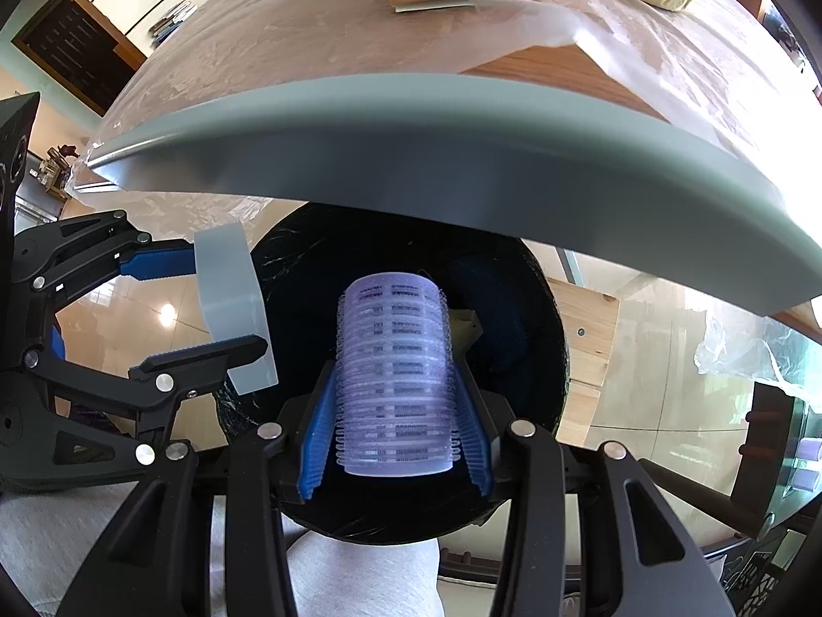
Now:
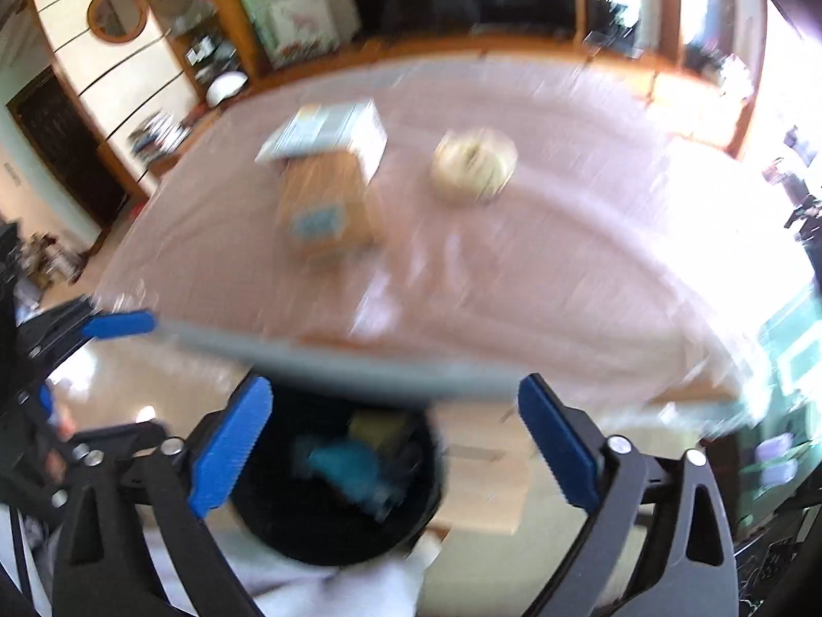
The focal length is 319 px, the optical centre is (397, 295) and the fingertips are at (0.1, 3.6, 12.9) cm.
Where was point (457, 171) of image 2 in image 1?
out of view
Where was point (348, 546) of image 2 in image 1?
[404, 510]
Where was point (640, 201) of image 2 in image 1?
out of view
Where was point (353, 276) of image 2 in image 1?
[520, 9]
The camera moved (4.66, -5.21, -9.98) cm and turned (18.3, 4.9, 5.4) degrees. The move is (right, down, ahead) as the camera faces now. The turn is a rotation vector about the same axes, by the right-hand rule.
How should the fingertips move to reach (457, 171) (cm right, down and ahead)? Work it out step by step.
Same point in image 1: out of view, so can't triangulate
Depth by eye ≈ 19.4 cm
Right of the camera ≈ 3.9 cm
Down from the camera ≈ -8.1 cm
From the fingertips = (right, down, depth) - fingertips = (3.9, -8.1, 19.4) - (0.1, 3.6, 12.9) = (3.8, -11.7, 6.5) cm
Between the fingers? no
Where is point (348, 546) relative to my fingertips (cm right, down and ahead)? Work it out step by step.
Same point in image 1: (404, 510)
Lens distortion: too large to triangulate
Depth by eye ≈ 22.4 cm
Right of the camera ≈ -4.5 cm
Down from the camera ≈ 23.2 cm
From the fingertips = (right, down, depth) - fingertips = (-4.5, 23.2, 22.4) - (0.1, 3.6, 12.9) = (-4.6, 19.6, 9.5) cm
Between the fingers? no
